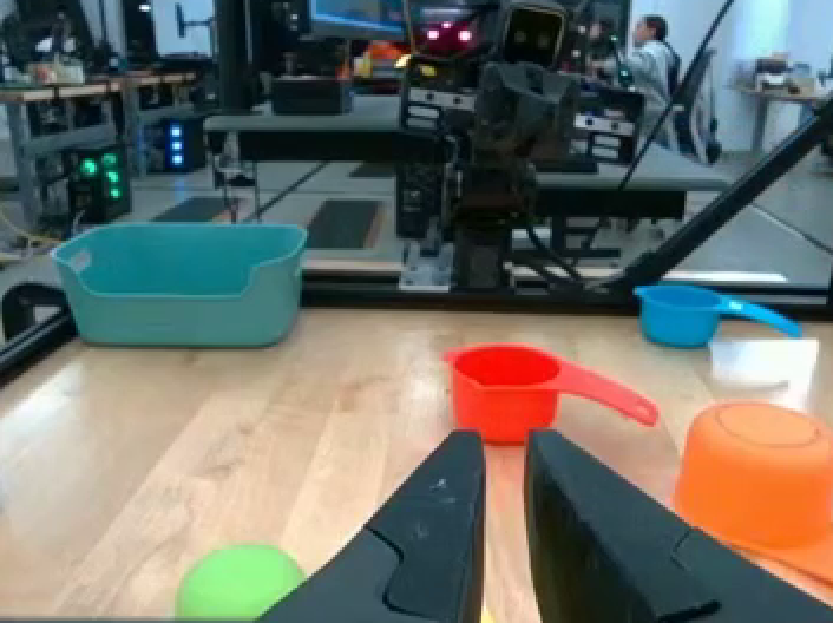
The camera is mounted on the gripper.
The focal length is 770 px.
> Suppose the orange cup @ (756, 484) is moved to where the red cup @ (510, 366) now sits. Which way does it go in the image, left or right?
Left.
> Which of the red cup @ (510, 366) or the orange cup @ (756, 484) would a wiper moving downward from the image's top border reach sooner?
The red cup.
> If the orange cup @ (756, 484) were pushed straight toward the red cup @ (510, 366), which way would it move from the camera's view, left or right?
Left.
